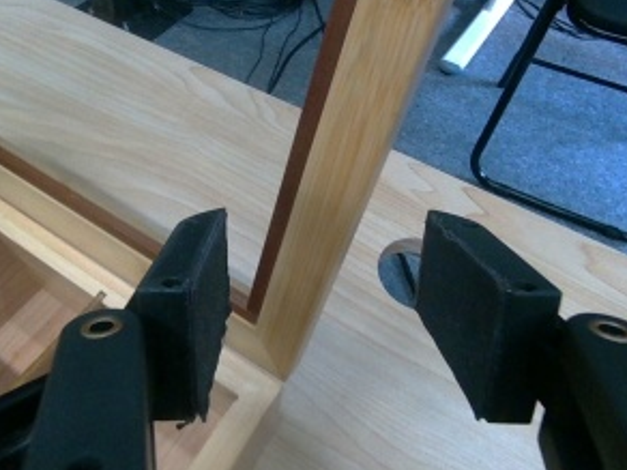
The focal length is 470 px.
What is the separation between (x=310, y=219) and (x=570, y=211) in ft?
3.771

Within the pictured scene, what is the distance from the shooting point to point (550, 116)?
129.8 cm

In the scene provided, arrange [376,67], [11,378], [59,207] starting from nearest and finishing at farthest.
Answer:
[376,67], [59,207], [11,378]

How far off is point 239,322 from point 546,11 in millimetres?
957

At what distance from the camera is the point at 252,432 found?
0.158m

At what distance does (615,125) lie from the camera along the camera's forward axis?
129.9 cm

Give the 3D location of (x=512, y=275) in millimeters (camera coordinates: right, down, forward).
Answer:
(31, 6, 76)

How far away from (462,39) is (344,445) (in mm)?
1435

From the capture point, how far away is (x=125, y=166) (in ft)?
1.021

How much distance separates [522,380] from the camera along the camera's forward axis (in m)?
0.077

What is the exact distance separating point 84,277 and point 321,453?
0.137 metres

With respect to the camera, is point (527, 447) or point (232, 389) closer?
point (232, 389)

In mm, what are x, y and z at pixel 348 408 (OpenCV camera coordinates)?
(17, 88, 238)

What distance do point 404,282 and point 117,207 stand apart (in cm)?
18.7

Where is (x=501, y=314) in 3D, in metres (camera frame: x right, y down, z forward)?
(0.029, 0.012, 0.074)

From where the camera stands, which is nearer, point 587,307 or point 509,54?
point 587,307

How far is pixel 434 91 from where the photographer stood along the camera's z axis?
1.324 m

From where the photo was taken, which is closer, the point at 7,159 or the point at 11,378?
the point at 7,159

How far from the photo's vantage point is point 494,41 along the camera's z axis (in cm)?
147.8

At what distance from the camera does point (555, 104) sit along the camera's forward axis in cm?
132.9

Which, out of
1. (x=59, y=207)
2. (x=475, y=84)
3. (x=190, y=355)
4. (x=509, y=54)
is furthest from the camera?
(x=509, y=54)

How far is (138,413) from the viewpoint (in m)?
0.051

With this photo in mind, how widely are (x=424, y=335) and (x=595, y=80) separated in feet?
3.860
